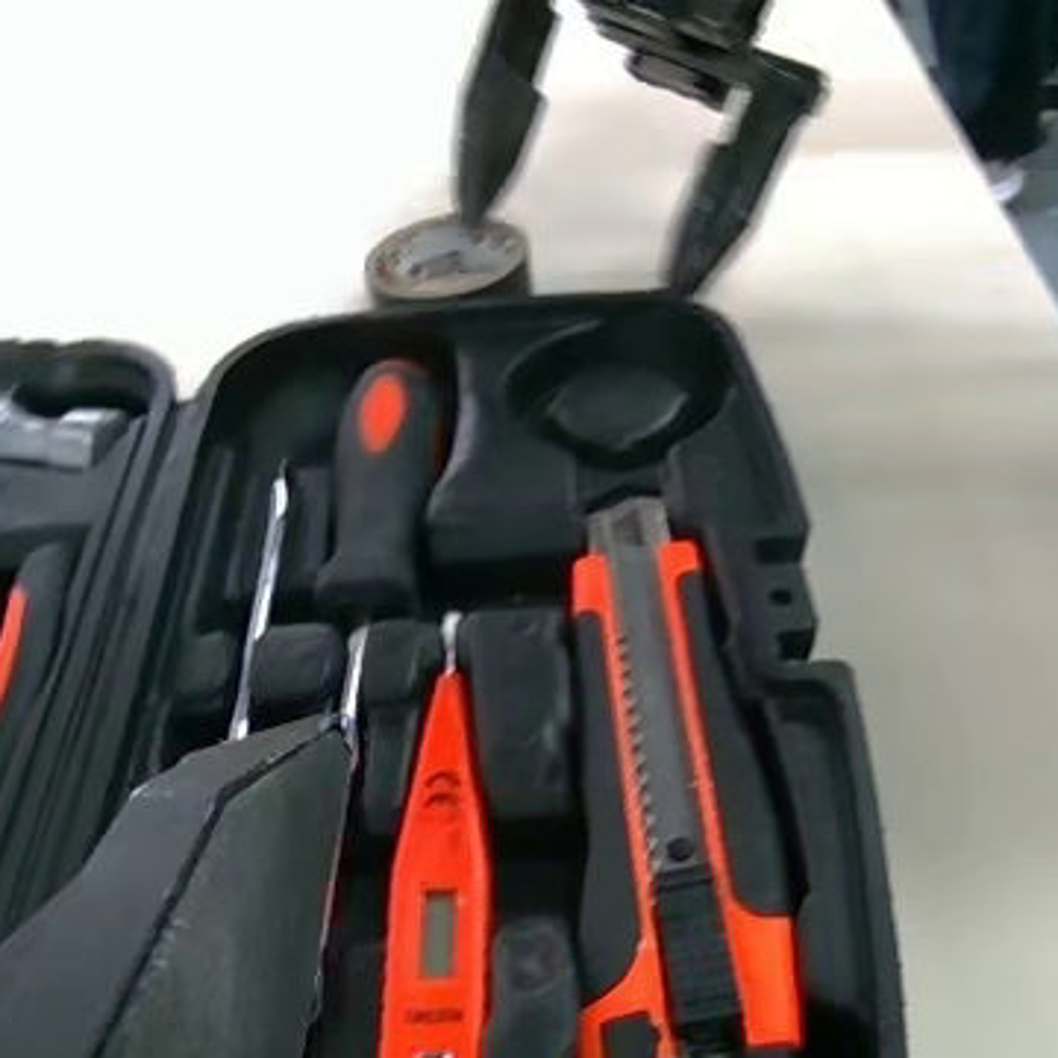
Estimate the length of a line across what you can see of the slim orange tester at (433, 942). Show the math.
Physical size ≈ 1.7 cm
Endpoints: (387, 941), (490, 945)
Size in the image = √((490 - 387)² + (945 - 941)²) = 103 px
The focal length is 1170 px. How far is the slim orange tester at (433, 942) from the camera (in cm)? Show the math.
Distance = focal length × physical size / size in the image = 1170 × 1.7 / 103 = 19.3 cm
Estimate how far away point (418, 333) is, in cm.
30.7
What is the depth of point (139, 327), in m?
0.33
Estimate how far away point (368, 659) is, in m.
0.23
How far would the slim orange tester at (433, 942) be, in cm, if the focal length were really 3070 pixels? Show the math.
Distance = focal length × physical size / size in the image = 3070 × 1.7 / 103 = 50.7 cm
